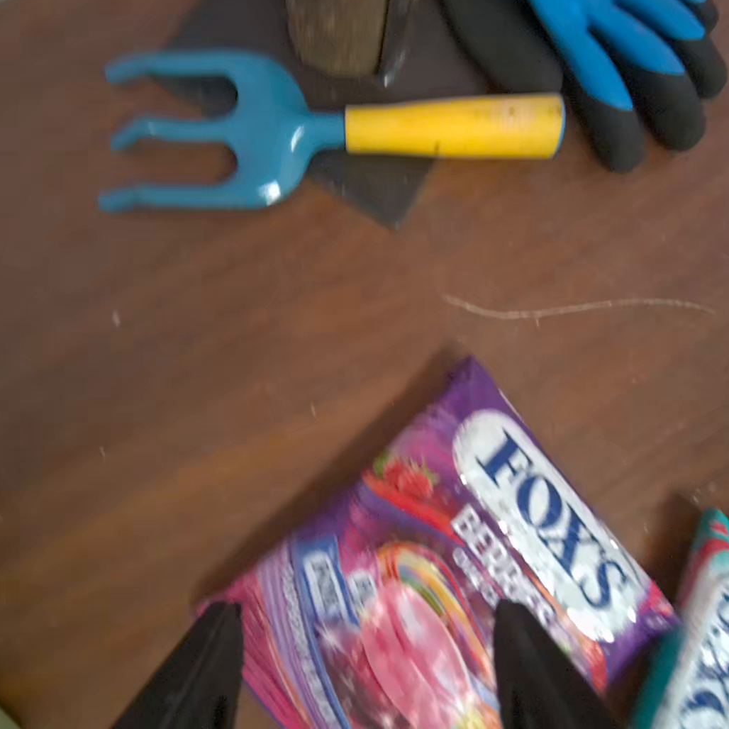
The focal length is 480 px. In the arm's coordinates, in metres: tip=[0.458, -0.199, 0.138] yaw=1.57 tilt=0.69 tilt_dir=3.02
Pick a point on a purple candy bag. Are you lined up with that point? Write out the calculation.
Purple candy bag: pixel (462, 526)
Going straight down, the gripper lands at: (336, 524)
Gap right in the image ≈ 0.051 m
Gap up in the image ≈ -0.001 m
Image right, in the arm's axes = (cos(yaw), sin(yaw)) = (cos(1.57), sin(1.57)) = (0.001, 1.000)
Image up, in the arm's axes = (-sin(yaw), cos(yaw)) = (-1.000, 0.001)
Move = gap right · image right + gap up · image up = 0.051 · (0.001, 1.000) + (-0.001) · (-1.000, 0.001) = (0.001, 0.051) m
New position = tip + move = (0.458, -0.199) + (0.001, 0.051) = (0.459, -0.148) m
Distance to move = √(0.001² + 0.051²) = 0.051 m
Lined up (within 0.02 m)? 0.051 ≥ 0.02, so no
